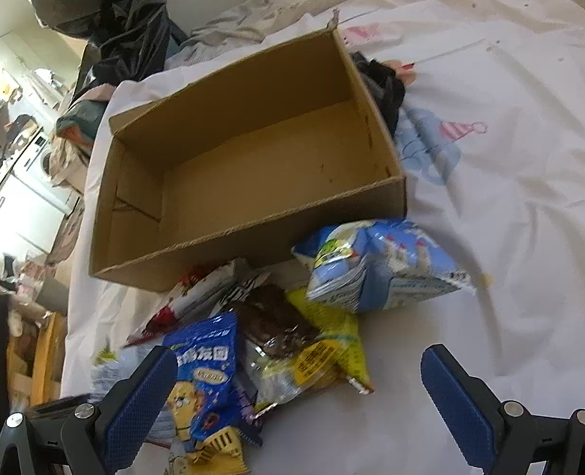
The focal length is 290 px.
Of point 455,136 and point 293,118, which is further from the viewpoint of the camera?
point 293,118

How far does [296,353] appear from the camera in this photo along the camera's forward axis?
0.163m

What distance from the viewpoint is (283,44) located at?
0.236 m

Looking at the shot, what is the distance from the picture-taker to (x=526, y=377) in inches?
4.99

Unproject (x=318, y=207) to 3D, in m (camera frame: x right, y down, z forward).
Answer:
(0.015, -0.018, 0.174)

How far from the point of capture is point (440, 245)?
0.206 meters

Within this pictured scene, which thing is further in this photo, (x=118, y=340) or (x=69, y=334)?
(x=69, y=334)

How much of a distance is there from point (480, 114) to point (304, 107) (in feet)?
0.644

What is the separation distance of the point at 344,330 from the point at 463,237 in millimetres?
118

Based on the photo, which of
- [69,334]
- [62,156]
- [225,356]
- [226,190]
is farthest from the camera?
[62,156]

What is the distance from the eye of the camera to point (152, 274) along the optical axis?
0.809ft

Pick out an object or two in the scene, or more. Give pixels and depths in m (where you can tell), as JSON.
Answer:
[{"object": "light blue bag", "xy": [384, 266], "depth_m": 0.148}, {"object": "dark blue bag", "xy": [205, 375], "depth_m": 0.168}, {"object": "black bag", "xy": [97, 8]}, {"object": "white sheet", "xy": [527, 175], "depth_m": 0.195}]

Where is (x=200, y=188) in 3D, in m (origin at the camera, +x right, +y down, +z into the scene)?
(-0.112, -0.061, 0.343)

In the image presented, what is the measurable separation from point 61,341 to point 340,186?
1648mm

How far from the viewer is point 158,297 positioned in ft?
0.999

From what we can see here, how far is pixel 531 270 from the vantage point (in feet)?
0.523

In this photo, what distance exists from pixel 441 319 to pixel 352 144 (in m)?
0.194

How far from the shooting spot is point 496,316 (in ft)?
0.521
